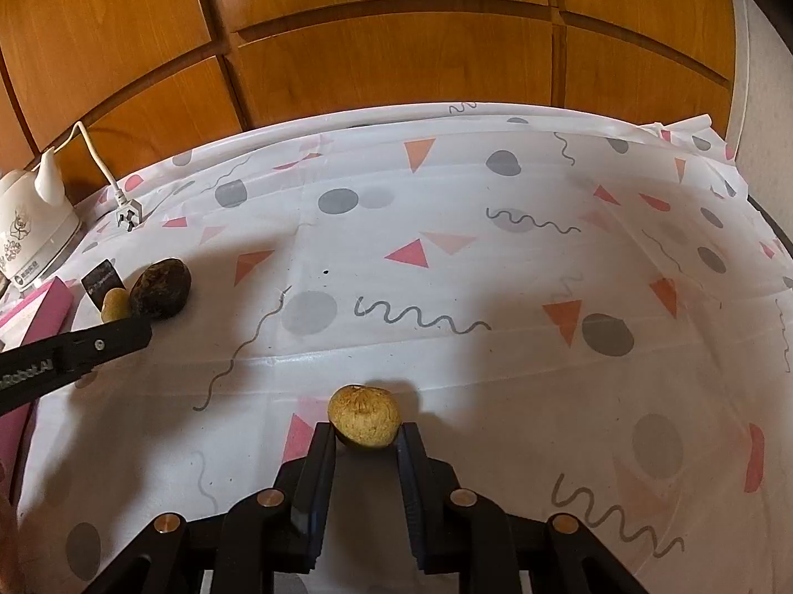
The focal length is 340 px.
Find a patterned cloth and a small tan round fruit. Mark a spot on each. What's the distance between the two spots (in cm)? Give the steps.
Patterned cloth: pixel (571, 293), depth ≈ 16.1 cm
Small tan round fruit: pixel (365, 413), depth ≈ 11.6 cm
Gap across the image ≈ 12.4 cm
Depth gap = 16.1 - 11.6 = 4.5 cm
Total distance = √(gap across the image² + depth gap²) = √(12.4² + 4.5²) = 13.2 cm
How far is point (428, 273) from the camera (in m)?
0.186
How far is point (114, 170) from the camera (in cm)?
35.8
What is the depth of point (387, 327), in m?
0.166
